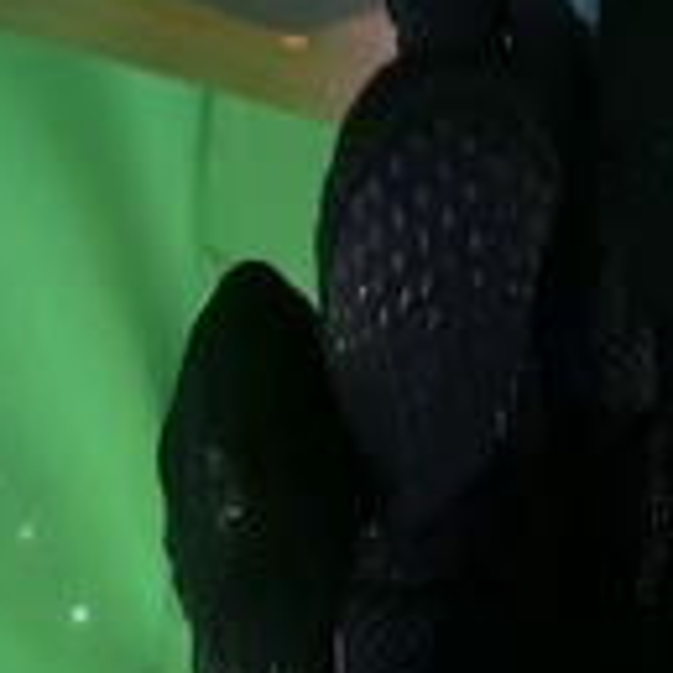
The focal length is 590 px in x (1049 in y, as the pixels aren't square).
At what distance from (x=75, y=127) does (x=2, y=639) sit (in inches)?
19.50

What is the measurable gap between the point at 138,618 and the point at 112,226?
41.6 cm

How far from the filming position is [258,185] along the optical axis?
1275 millimetres

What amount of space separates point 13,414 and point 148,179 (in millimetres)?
317

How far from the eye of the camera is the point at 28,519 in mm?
1085

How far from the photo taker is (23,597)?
3.563 ft

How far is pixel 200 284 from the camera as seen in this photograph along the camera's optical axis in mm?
1245

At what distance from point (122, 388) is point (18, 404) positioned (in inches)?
6.32

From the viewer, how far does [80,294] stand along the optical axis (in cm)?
111.2

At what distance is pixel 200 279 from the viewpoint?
1.25 meters

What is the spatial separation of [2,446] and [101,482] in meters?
0.15

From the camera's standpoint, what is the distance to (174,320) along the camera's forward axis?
1213mm

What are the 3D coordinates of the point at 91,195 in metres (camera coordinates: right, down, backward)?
(-0.418, -0.137, -1.115)

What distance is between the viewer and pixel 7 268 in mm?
1047

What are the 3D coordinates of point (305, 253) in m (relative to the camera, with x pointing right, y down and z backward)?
(-0.062, -0.101, -1.309)

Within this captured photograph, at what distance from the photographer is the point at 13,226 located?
1.05 metres

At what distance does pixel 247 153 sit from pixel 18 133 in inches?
15.50

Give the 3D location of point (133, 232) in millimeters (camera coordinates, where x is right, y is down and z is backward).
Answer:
(-364, -106, -1161)
